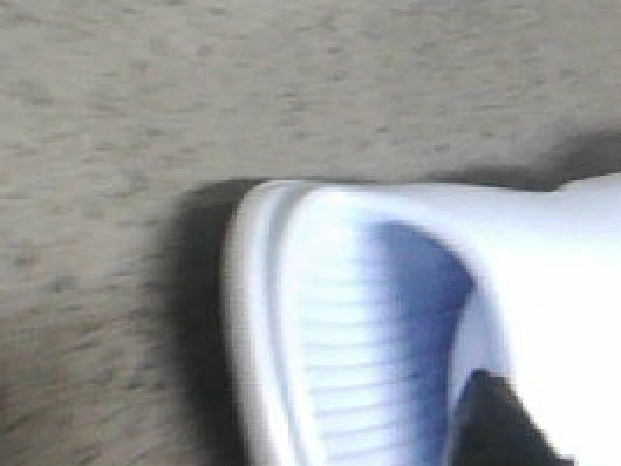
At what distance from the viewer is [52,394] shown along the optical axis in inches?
7.41

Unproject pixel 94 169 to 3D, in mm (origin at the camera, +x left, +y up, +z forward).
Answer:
(39, 11, 205)

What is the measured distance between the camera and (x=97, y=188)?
0.205 meters

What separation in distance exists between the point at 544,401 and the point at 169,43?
3.87 inches

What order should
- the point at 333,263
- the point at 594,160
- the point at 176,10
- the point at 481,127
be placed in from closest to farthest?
the point at 333,263
the point at 176,10
the point at 481,127
the point at 594,160

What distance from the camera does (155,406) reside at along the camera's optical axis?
204mm

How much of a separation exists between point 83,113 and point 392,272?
0.065 m

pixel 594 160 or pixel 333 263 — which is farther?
pixel 594 160

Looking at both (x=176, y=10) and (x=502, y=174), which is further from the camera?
(x=502, y=174)

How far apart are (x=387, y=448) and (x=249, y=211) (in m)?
0.049

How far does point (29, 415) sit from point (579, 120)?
8.37 inches

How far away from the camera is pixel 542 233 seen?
0.715ft

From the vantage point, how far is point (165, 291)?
211 mm

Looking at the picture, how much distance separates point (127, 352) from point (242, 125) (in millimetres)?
60

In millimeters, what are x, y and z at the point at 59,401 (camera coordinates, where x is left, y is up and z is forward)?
(42, -28, 189)

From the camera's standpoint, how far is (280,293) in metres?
0.197

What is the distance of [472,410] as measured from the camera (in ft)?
0.372

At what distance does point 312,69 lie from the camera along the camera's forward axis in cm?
25.9

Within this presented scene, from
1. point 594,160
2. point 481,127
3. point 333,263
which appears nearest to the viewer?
point 333,263

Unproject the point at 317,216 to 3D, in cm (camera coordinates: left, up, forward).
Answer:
(-0.1, 0.3, 20.8)

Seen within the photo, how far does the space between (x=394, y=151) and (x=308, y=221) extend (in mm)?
73

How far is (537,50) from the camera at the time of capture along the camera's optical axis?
336mm

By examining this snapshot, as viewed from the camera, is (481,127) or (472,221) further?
(481,127)
